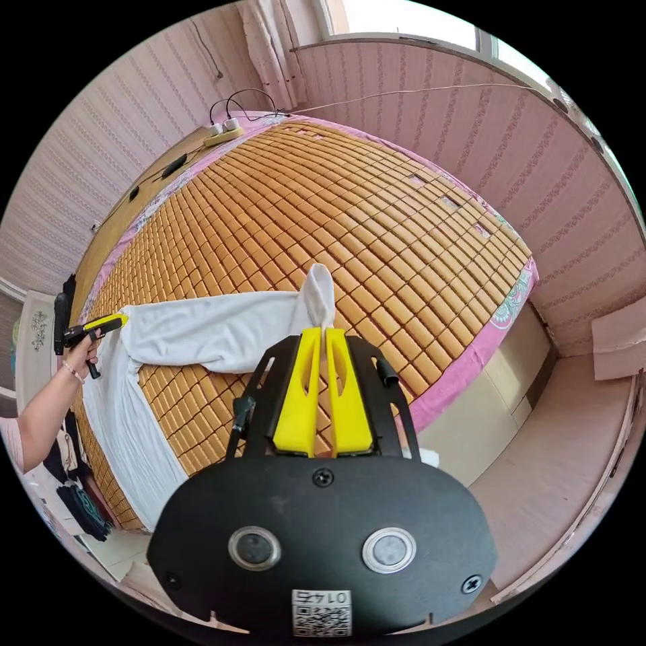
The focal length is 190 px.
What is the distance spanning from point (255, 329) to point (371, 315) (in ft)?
0.54

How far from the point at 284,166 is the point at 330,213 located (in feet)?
0.73

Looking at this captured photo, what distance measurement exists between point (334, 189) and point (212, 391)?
0.41 metres

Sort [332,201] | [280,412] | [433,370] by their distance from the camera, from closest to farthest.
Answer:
[280,412]
[433,370]
[332,201]

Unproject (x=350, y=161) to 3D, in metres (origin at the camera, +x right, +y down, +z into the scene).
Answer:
(0.059, -0.370, 0.319)

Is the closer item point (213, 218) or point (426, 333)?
point (426, 333)

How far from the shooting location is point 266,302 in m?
0.27

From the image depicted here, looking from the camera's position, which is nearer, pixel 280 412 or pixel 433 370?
pixel 280 412

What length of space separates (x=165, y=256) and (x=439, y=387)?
0.60 meters

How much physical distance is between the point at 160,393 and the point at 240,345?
0.714 feet

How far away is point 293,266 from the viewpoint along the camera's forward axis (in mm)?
278

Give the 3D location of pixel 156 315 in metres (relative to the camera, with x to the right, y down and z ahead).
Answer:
(-0.346, -0.030, 0.301)

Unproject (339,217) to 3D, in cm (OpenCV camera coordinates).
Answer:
(2.6, -18.8, 28.6)

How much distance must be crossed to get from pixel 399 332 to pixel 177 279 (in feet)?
1.39

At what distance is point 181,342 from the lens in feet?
0.91

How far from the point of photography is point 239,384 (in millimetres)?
254

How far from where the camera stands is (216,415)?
0.819ft

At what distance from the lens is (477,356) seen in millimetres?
211

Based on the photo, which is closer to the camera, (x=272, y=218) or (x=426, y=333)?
(x=426, y=333)

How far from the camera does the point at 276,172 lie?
0.34 m

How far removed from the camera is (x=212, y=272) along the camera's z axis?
0.998 ft

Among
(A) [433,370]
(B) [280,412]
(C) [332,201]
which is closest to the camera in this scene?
(B) [280,412]

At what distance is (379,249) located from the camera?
0.864 ft
